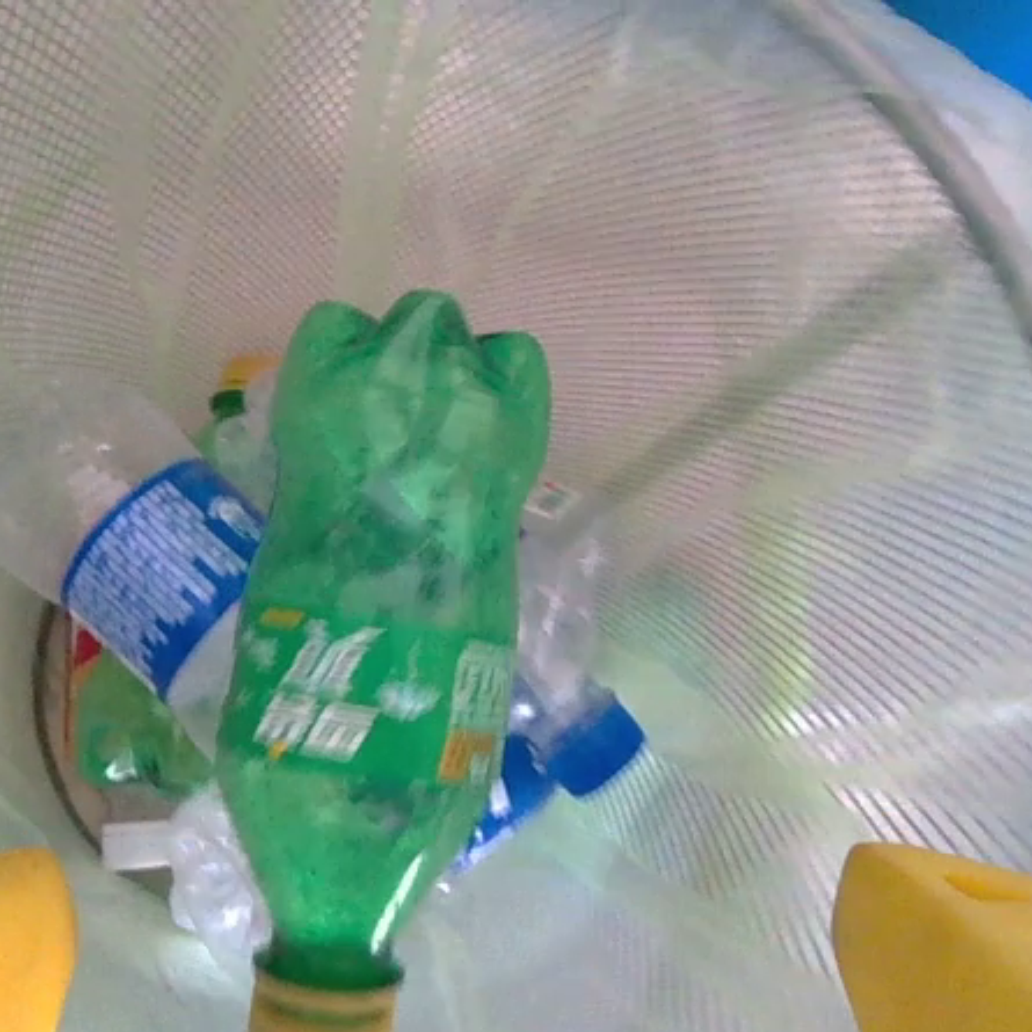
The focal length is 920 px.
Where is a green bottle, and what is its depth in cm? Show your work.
Pixel: (379, 673)
Edge pixels: (318, 988), (436, 293)
Size in the image = √((436 − 318)² + (988 − 293)²) = 705 px
True size ≈ 12.3 cm
Distance from the camera = focal length × true size / size in the image = 920 × 12.3 / 705 = 16.1 cm
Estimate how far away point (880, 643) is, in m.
0.210
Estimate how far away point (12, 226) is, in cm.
20.2
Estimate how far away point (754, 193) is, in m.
0.219
